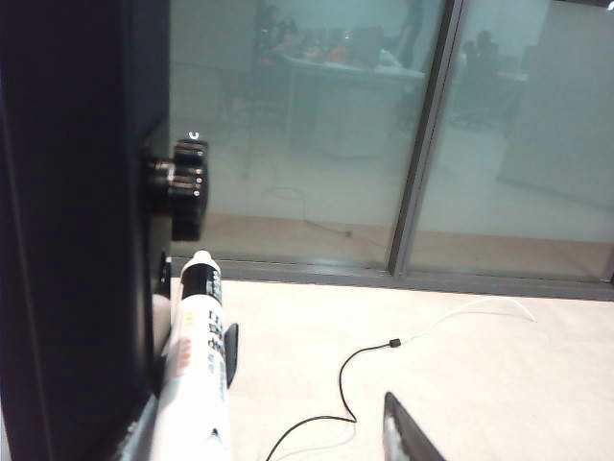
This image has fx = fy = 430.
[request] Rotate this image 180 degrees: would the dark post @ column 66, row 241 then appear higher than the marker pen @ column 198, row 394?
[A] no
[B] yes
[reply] [A]
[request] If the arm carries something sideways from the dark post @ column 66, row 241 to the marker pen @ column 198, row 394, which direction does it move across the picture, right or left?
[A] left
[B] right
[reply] [B]
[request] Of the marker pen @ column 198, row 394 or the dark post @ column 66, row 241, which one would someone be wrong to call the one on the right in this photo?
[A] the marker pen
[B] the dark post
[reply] [B]
